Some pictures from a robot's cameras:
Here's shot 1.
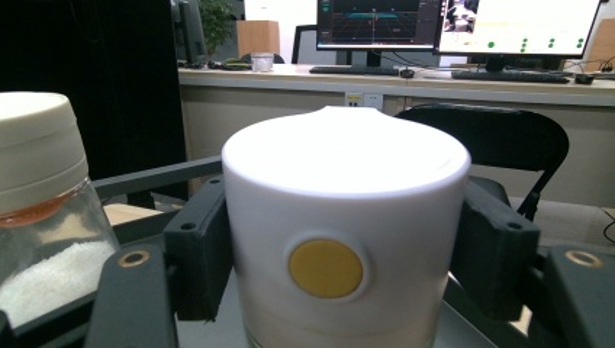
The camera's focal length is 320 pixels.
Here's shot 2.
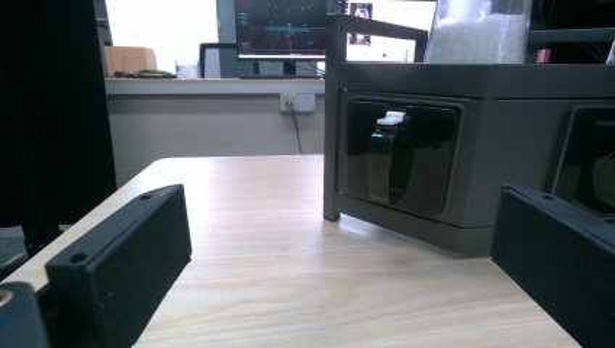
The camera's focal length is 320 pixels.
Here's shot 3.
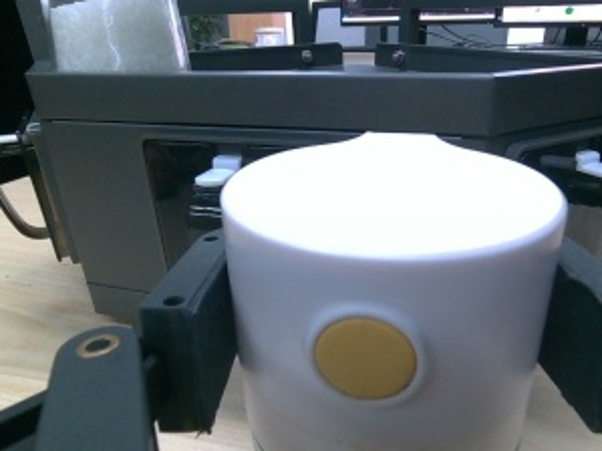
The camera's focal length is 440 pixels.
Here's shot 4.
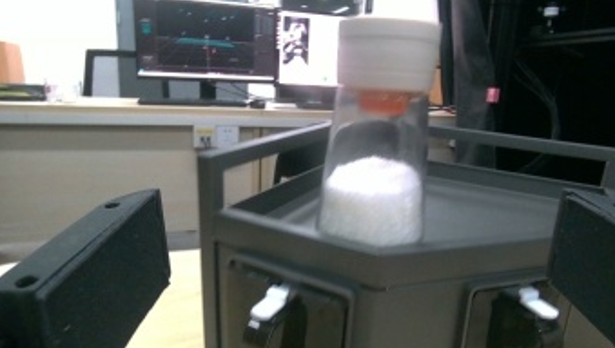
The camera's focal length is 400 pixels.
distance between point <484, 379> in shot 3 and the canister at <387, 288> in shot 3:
2.4 cm.
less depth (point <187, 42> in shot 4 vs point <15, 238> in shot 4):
Point <15, 238> in shot 4.
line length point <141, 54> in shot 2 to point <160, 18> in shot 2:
50.0 cm.
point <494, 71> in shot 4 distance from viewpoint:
142.8 cm.
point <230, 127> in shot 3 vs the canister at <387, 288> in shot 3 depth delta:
15.1 cm.
